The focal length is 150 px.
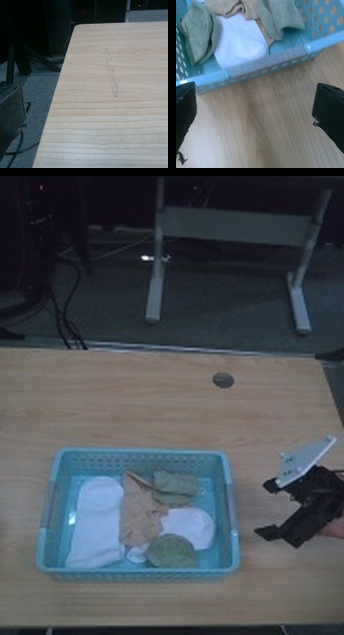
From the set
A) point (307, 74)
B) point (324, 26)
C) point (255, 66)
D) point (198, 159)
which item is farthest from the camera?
point (307, 74)

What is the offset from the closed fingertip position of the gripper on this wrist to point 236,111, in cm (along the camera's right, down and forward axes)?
(-2.7, 3.3, 10.3)

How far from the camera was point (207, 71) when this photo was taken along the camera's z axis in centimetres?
22.6

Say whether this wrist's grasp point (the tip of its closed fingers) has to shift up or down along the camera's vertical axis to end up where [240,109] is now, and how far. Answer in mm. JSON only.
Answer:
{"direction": "down", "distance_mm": 30}

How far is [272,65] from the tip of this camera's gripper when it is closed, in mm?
50

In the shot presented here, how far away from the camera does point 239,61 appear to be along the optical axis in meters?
0.212

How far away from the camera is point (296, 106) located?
0.738 ft

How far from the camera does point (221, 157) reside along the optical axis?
0.196 m

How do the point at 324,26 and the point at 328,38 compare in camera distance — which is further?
the point at 324,26

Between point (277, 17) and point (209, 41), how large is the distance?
0.098 m

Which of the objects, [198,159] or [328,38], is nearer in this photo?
[328,38]

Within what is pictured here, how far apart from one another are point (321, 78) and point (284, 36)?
8.6cm

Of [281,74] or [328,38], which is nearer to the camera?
[328,38]

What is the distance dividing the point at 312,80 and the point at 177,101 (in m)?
0.208

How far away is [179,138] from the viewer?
0.226ft

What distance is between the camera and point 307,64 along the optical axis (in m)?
0.245

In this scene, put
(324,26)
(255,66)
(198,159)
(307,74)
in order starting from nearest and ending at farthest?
(255,66), (198,159), (324,26), (307,74)

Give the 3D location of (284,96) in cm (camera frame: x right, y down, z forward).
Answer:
(3.4, 1.8, 22.8)

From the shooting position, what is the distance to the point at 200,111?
8.28 inches

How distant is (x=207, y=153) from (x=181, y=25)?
0.191m

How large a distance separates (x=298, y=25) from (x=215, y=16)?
0.115 m

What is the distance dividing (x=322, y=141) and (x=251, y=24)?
195 millimetres

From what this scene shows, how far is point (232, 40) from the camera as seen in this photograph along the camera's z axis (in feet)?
0.709

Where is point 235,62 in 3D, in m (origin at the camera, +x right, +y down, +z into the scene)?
(-0.034, -0.030, 0.211)

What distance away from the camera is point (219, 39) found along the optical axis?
8.38 inches

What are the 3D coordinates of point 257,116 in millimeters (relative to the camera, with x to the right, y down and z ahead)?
(-4, 46, 216)

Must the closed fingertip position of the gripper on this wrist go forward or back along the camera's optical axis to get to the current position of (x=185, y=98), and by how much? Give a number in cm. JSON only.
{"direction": "back", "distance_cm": 3.7}
